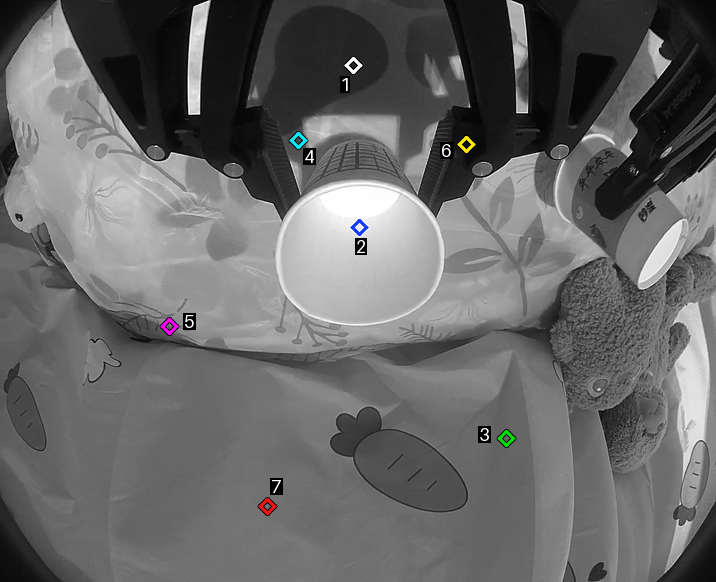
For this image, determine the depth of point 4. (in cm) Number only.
14.3

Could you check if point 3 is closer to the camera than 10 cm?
Nope

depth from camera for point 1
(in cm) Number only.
10.9

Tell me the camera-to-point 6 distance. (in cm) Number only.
6.9

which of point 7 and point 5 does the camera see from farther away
point 5

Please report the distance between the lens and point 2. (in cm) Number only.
14.1

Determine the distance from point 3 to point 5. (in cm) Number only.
36.1

